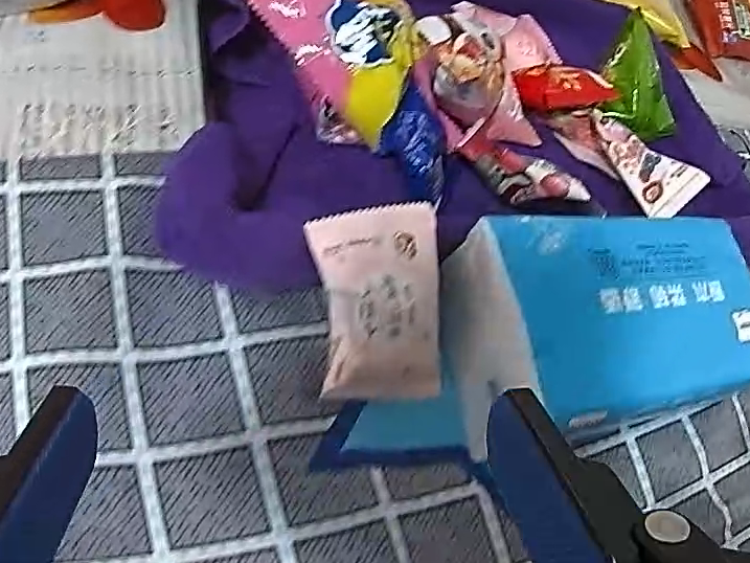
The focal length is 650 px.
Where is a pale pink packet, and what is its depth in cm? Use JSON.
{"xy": [378, 309], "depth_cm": 23.4}
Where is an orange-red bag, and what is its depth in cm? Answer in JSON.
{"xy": [739, 16], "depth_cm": 49.0}
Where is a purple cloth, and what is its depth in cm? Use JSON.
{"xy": [242, 173], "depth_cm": 26.0}
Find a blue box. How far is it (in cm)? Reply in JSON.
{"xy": [629, 309], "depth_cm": 22.5}
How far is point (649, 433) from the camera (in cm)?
26.1
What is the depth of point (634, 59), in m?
0.350
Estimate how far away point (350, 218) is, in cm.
24.4
